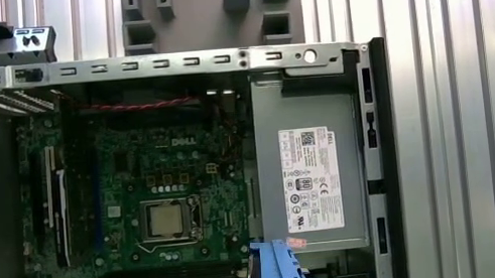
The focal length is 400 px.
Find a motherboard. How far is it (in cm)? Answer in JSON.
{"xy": [135, 216], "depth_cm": 43.1}
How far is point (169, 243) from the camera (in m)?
0.429
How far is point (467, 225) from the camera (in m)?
0.467
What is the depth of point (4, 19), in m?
0.451
